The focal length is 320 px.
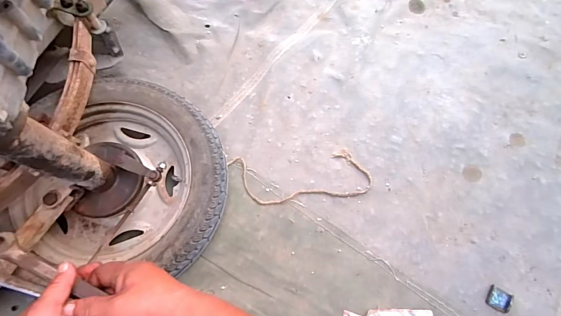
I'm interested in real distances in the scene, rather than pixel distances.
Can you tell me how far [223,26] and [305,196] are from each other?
0.548 meters

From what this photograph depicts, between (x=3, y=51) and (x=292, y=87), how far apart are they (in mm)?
594

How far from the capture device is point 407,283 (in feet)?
2.005

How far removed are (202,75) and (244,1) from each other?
0.294 metres

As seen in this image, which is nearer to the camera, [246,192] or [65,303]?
[65,303]

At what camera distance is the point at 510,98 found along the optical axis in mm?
820

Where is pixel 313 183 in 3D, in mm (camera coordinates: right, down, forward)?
(73, 57, 694)

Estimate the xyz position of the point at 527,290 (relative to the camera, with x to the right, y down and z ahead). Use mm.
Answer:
(481, 258, 593)

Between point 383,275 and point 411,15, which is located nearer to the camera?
point 383,275

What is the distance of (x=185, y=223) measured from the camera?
58.6 cm

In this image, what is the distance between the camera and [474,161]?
0.734 meters

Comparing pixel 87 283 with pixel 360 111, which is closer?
pixel 87 283

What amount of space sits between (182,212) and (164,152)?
0.482 feet

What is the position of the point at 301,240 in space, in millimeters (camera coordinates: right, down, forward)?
(45, 172, 650)

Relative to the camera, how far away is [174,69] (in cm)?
84.5

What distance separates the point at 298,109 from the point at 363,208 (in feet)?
0.942

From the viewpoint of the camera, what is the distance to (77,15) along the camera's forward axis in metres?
0.609

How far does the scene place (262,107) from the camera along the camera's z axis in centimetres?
78.7

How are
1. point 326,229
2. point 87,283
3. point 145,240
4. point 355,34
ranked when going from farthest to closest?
point 355,34
point 326,229
point 145,240
point 87,283

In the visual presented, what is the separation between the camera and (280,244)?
647 mm

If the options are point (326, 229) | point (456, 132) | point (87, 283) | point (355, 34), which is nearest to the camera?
point (87, 283)

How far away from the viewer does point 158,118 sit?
65.8 centimetres

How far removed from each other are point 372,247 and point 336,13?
681 millimetres
